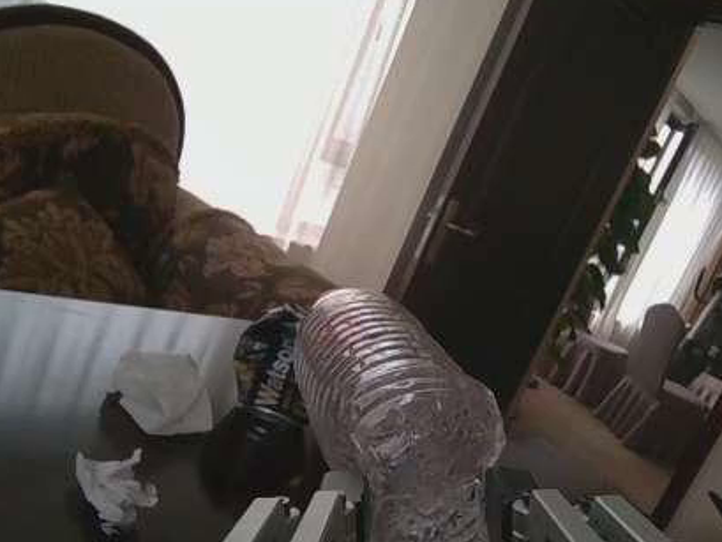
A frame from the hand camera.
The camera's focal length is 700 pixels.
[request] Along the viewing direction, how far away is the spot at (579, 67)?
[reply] About 2.437 meters
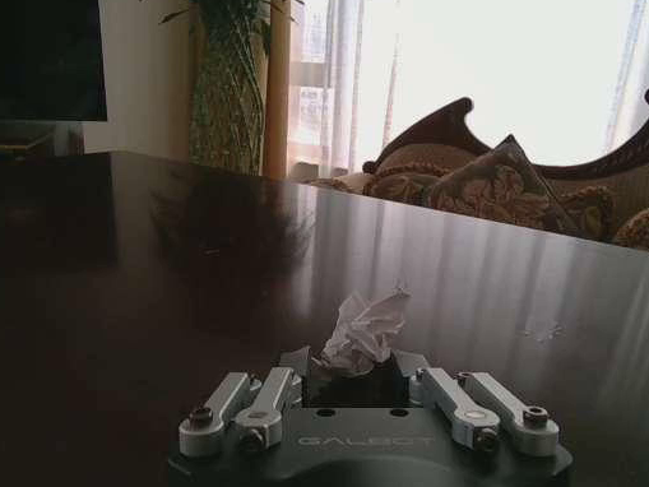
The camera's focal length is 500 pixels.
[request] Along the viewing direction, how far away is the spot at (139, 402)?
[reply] About 0.195 meters
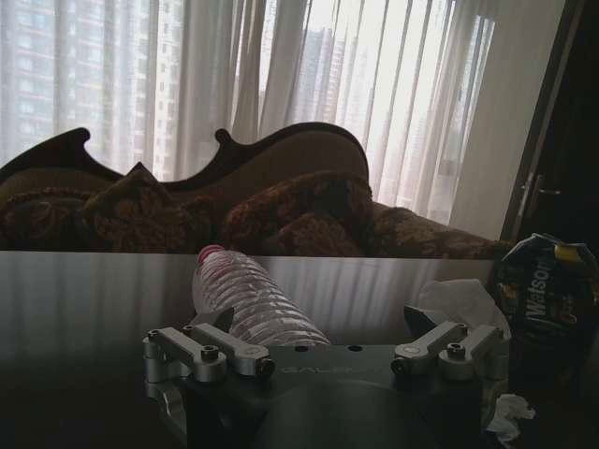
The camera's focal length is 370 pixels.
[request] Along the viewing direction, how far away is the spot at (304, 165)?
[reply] About 1.690 meters
